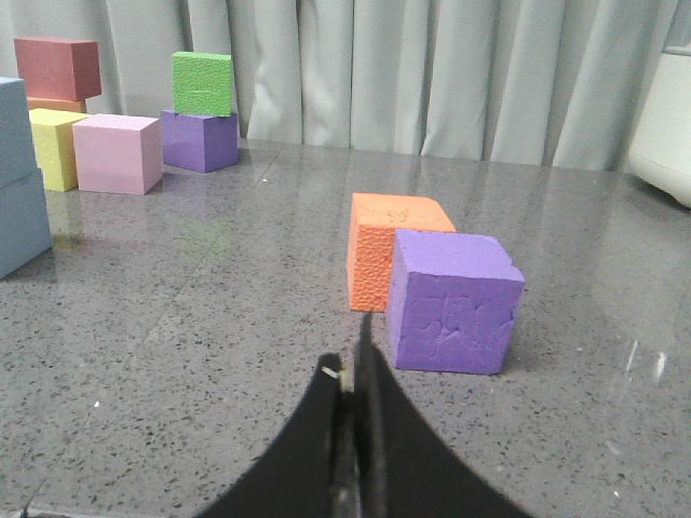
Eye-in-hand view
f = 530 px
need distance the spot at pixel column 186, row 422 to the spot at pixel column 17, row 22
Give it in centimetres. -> 72.3 cm
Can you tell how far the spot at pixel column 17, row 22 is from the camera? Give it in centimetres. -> 72.6 cm
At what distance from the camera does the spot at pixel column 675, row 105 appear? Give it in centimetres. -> 59.0 cm
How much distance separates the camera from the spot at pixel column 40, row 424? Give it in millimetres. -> 229 mm
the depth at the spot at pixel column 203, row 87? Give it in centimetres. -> 57.9 cm
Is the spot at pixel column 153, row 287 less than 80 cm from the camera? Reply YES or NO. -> YES
